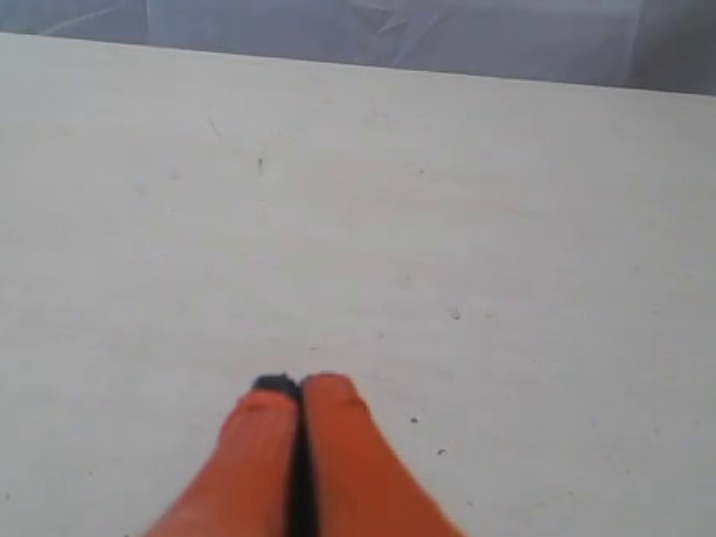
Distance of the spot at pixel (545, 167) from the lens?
Roughly 56.0 cm
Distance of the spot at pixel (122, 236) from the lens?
Roughly 46.1 cm
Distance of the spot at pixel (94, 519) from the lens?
Roughly 31.8 cm
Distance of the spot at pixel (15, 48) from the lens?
Roughly 65.8 cm
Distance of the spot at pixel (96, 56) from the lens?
Roughly 65.7 cm
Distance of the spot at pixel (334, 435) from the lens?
Roughly 9.7 cm
